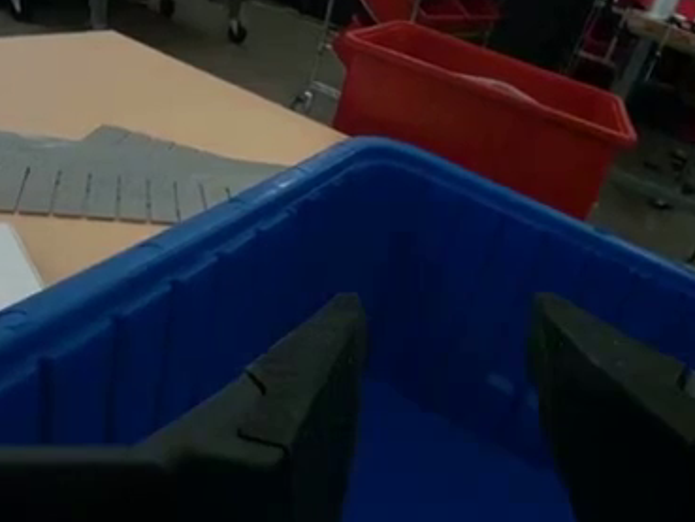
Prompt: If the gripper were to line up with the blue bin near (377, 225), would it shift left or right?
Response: left

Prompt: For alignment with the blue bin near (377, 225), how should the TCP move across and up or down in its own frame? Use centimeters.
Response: left by 2.2; down by 10.7

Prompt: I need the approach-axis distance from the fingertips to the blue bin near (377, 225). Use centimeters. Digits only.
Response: 32.8

